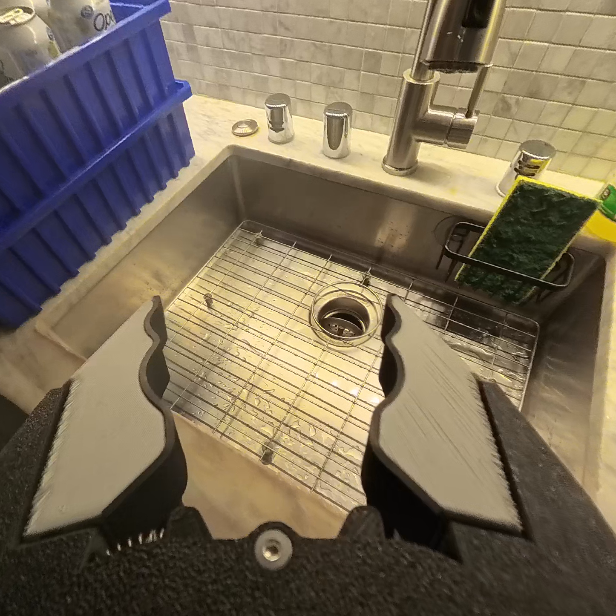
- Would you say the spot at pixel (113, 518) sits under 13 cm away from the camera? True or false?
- True
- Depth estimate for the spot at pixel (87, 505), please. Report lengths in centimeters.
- About 5.5 cm
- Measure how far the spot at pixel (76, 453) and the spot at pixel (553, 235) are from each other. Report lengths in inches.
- About 21.2 in
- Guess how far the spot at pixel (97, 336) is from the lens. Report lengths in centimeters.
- About 47.5 cm
